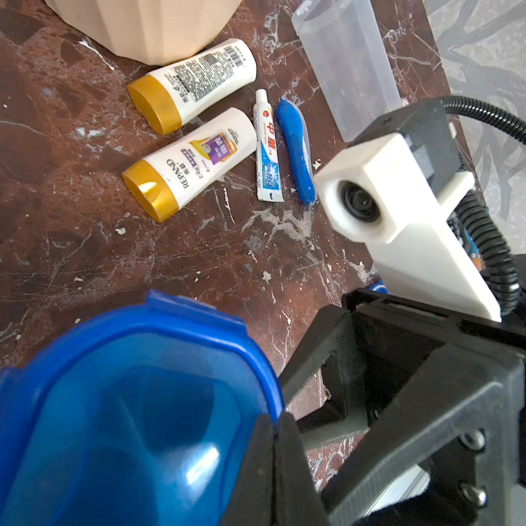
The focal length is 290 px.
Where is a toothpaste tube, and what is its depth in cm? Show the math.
Position in the image: (268, 185)
Opposite edges: (257, 90), (271, 201)
Size in the image = √((271 - 257)² + (201 - 90)²) = 112 px
Physical size ≈ 10.6 cm
Distance = focal length · physical size / size in the image = 290 · 10.6 / 112 = 27.4 cm
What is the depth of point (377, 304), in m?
0.149
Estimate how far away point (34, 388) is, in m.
0.069
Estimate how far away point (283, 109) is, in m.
0.310
